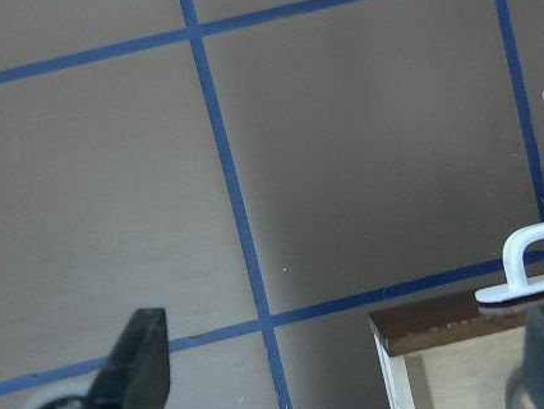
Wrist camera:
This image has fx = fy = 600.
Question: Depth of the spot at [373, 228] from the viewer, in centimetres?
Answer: 47.8 cm

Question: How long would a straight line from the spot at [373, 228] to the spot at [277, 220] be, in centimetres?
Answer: 7.7 cm

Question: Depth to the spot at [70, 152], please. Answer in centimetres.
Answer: 47.6 cm

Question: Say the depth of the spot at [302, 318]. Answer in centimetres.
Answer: 48.6 cm

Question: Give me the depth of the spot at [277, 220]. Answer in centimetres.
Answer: 47.9 cm

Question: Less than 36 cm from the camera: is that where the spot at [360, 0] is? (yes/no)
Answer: No

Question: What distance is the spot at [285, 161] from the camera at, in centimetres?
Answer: 47.4 cm

